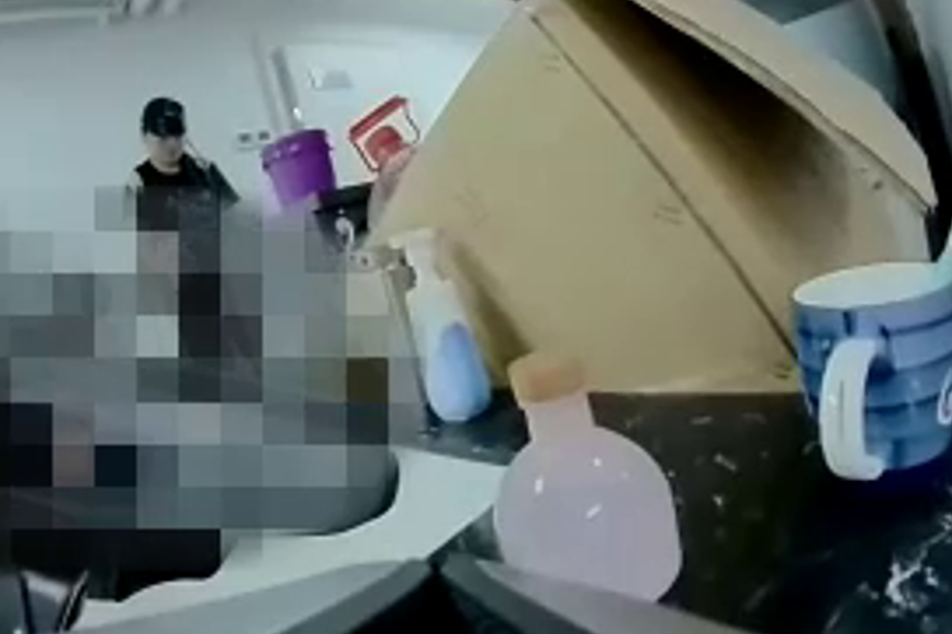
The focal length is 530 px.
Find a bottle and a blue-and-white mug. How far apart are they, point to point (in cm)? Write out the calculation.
Bottle: at (589, 513), depth ≈ 19.1 cm
Blue-and-white mug: at (876, 373), depth ≈ 18.2 cm
Offset across the image ≈ 13.3 cm
Depth offset = 19.1 - 18.2 = 0.9 cm
Distance = √(offset across the image² + depth offset²) = √(13.3² + 0.9²) = 13.3 cm
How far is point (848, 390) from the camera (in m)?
0.171
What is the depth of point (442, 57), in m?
3.710
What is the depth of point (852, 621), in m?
0.143
